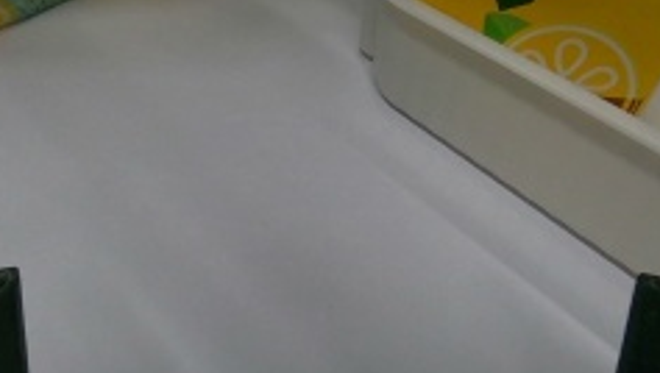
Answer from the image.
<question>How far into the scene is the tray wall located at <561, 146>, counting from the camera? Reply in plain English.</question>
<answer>14.9cm from the camera.</answer>
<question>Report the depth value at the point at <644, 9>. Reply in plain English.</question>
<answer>The camera is 15.1cm from the point at <644, 9>.</answer>
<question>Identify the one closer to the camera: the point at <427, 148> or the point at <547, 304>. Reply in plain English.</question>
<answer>The point at <547, 304>.</answer>
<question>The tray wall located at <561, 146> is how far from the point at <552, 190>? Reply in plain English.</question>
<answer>Just about 1.4cm.</answer>
